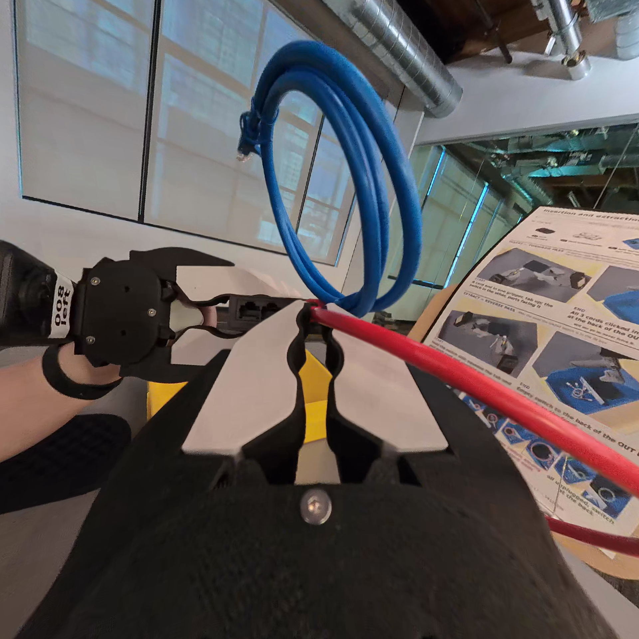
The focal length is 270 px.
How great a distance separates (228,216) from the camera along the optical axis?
2.747 meters

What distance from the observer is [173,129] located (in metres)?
2.240

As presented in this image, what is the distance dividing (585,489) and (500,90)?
11.443 ft

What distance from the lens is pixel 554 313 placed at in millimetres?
360

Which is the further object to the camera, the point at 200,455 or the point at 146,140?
the point at 146,140

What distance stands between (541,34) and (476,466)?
3780 mm

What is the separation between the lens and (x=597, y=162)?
3.118 metres

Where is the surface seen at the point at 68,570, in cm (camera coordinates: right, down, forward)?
(-4.3, 4.3, 4.6)

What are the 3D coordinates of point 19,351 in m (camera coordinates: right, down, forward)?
(-0.545, 0.059, 0.486)

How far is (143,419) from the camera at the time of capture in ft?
1.416

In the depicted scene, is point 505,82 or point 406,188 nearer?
point 406,188

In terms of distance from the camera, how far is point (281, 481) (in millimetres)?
365

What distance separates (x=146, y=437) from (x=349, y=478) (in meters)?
0.401

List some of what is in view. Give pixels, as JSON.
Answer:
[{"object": "coiled blue cord", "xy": [345, 207]}, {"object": "switch", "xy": [263, 311]}, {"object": "red cord", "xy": [484, 390]}]

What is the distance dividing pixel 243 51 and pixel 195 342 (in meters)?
3.186

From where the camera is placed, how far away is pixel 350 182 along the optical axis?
11.131ft

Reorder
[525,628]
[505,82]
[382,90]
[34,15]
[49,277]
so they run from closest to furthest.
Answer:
[525,628], [49,277], [34,15], [505,82], [382,90]

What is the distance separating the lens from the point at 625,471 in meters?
0.061
